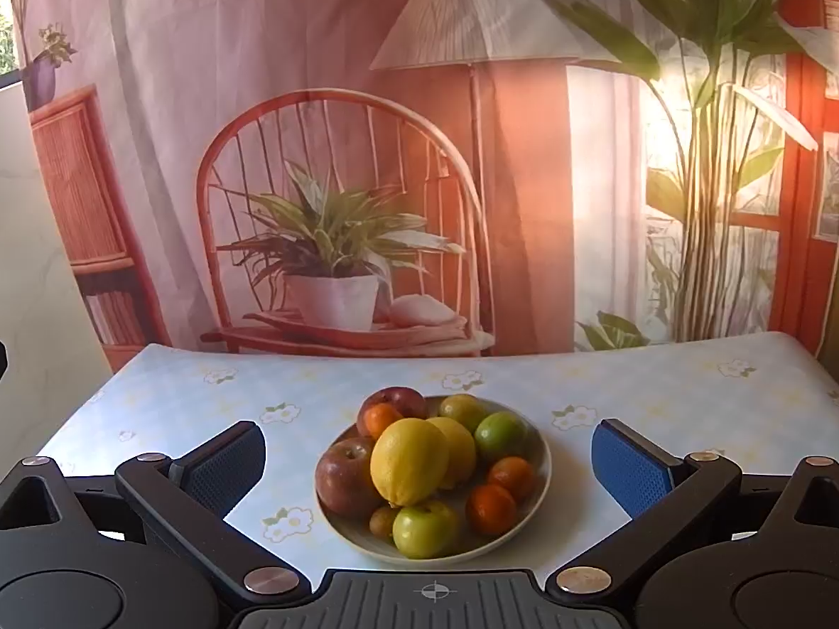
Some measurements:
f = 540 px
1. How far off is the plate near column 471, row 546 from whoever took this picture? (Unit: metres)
The depth is 0.363 metres.
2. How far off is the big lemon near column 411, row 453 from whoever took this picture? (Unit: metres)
The depth is 0.356 metres.
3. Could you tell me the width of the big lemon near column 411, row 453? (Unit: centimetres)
It measures about 6.2 centimetres.
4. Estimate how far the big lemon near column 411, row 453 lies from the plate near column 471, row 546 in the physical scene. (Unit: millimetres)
That's roughly 87 millimetres.
